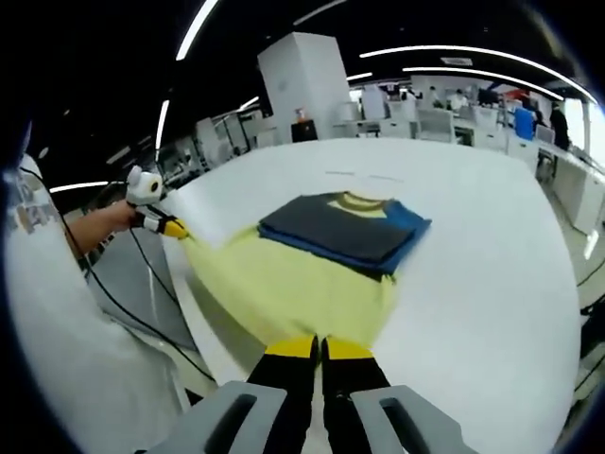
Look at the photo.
- I'd like the distance from the camera to point (x=445, y=305). Give it in cm.
= 18.6
- Which is nearer to the camera, would you say: point (x=365, y=172) or point (x=354, y=200)?
= point (x=354, y=200)
- Please tell me the depth of point (x=368, y=229) as seen from the camera. Give it in cm.
= 32.8
